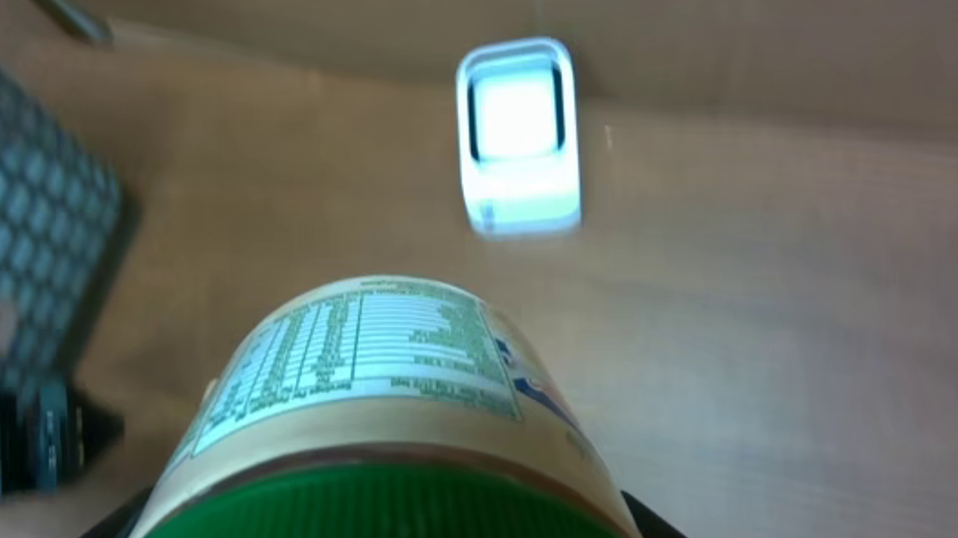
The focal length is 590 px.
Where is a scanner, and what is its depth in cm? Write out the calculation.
Position in the image: (517, 135)
Edge pixels: (513, 41), (523, 235)
Size in the image = sqrt((523 - 513)**2 + (235 - 41)**2) = 194 px
True size ~ 15.2 cm
Distance from the camera = focal length * true size / size in the image = 590 * 15.2 / 194 = 46.2 cm
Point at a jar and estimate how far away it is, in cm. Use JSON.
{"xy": [368, 389], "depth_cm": 7.4}
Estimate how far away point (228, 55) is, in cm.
66.9
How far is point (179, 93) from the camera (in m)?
0.68
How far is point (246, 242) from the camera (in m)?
0.58
